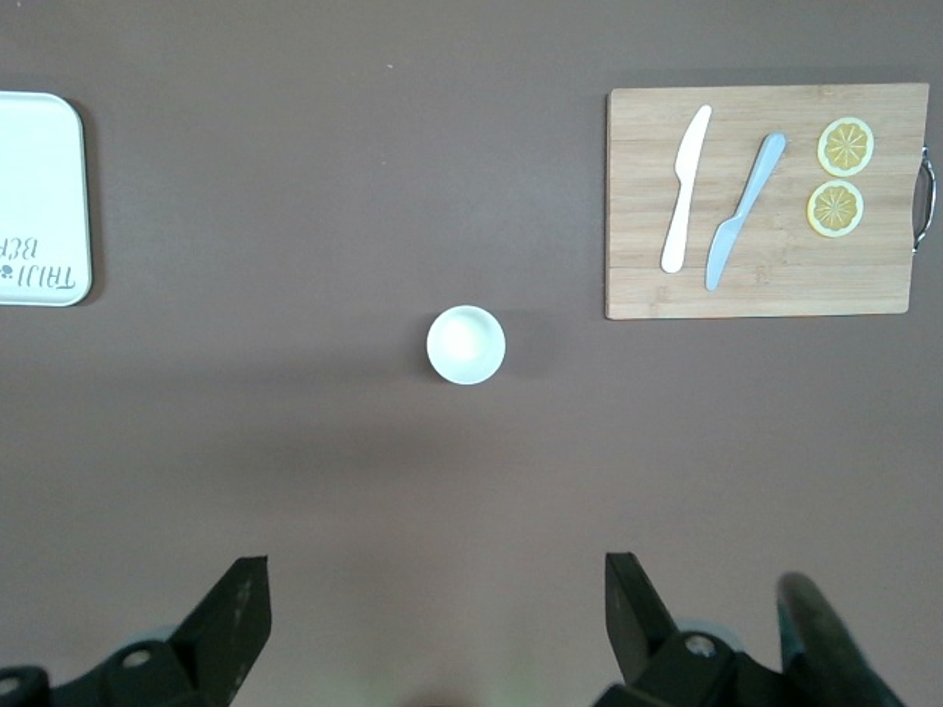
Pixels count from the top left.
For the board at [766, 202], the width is 13.2 in.
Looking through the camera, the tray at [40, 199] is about 23.8 in away.
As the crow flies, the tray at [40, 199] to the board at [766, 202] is 30.6 in.
